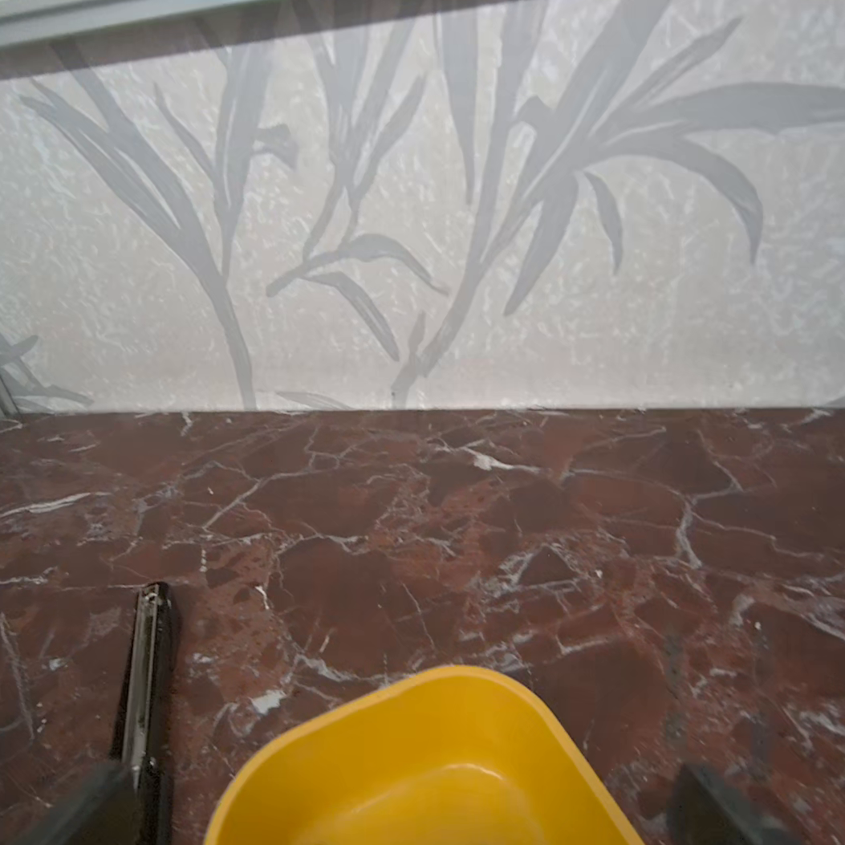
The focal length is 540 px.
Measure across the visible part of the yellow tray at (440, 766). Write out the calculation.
Real size ~ 17.0 cm
Edge pixels: (215, 810), (619, 810)
Size in pixels = 619 - 215 = 404 px
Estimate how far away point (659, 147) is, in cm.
49.7
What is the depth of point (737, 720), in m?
0.310
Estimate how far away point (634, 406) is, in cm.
62.8
